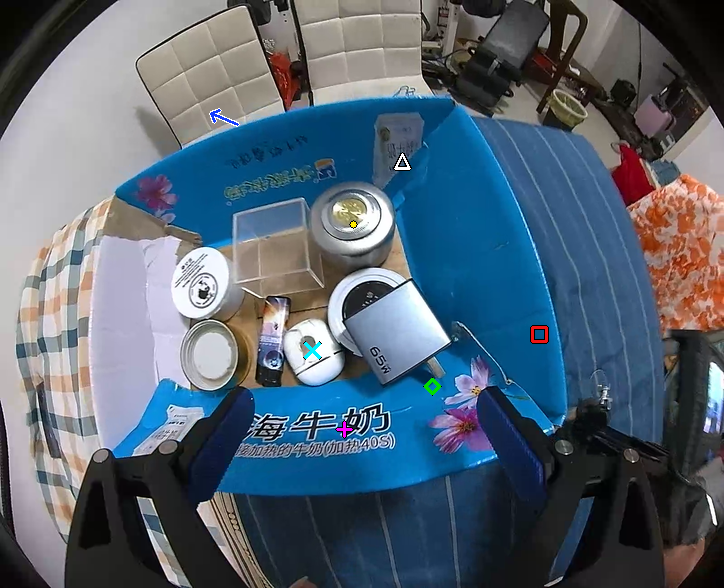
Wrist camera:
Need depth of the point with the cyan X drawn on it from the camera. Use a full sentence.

The estimated depth of the point with the cyan X drawn on it from the camera is 223 millimetres.

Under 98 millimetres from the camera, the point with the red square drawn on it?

no

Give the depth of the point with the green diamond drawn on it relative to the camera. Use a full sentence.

The range from the camera to the point with the green diamond drawn on it is 197 millimetres.

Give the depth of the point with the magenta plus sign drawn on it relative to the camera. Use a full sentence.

Looking through the camera, the point with the magenta plus sign drawn on it is about 174 millimetres away.

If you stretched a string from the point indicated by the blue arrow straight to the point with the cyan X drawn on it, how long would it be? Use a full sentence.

The Euclidean distance from the point indicated by the blue arrow to the point with the cyan X drawn on it measures 944 millimetres.

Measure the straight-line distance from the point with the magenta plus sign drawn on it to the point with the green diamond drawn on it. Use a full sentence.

The Euclidean distance from the point with the magenta plus sign drawn on it to the point with the green diamond drawn on it measures 72 millimetres.

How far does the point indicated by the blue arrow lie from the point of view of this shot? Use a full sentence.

The range from the camera to the point indicated by the blue arrow is 658 millimetres.

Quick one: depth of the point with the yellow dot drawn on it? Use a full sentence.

The estimated depth of the point with the yellow dot drawn on it from the camera is 205 millimetres.

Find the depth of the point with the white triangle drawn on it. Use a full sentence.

The estimated depth of the point with the white triangle drawn on it from the camera is 220 millimetres.

